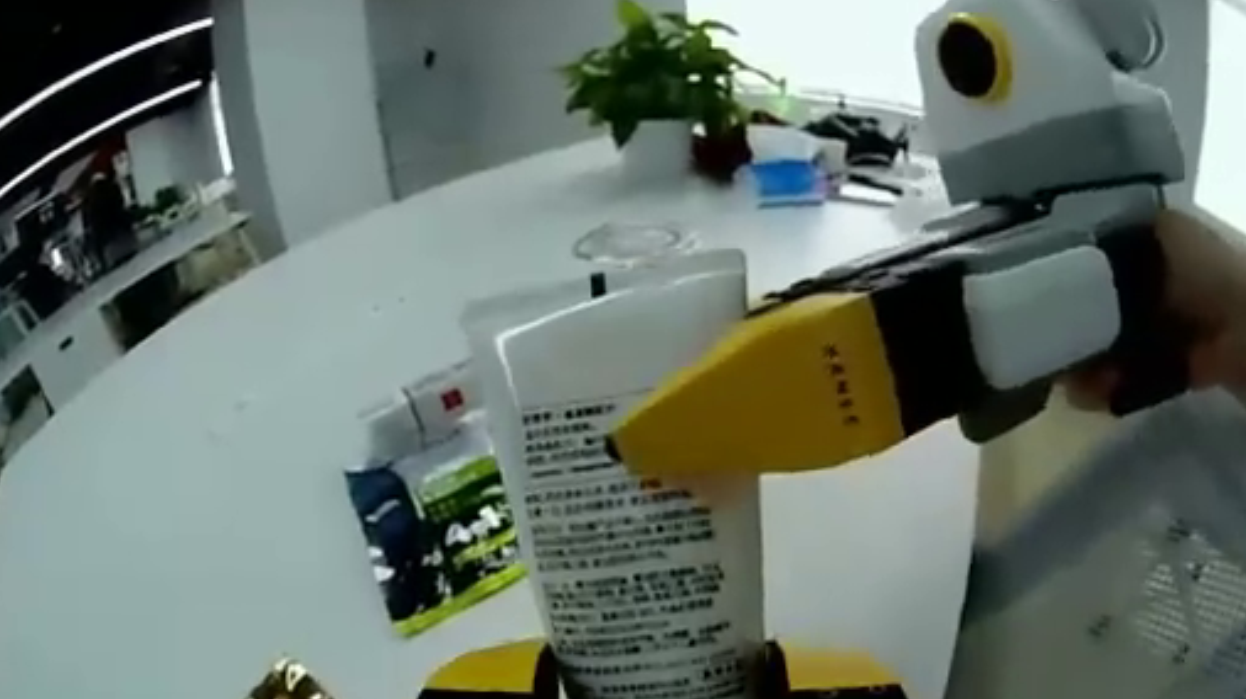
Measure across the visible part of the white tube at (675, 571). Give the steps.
Physical size ≈ 4.6 cm
Opposite edges: (532, 581), (761, 566)
Size in the image = √((761 − 532)² + (581 − 566)²) = 229 px
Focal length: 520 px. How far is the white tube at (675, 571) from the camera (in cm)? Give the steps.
Depth = focal length × physical size ÷ size in the image = 520 × 4.6 ÷ 229 = 10.4 cm
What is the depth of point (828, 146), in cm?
89.8
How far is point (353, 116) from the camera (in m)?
2.060
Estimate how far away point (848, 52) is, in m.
1.665
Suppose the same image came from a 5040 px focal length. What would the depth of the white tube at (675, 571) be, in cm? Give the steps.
Depth = focal length × physical size ÷ size in the image = 5040 × 4.6 ÷ 229 = 101.2 cm
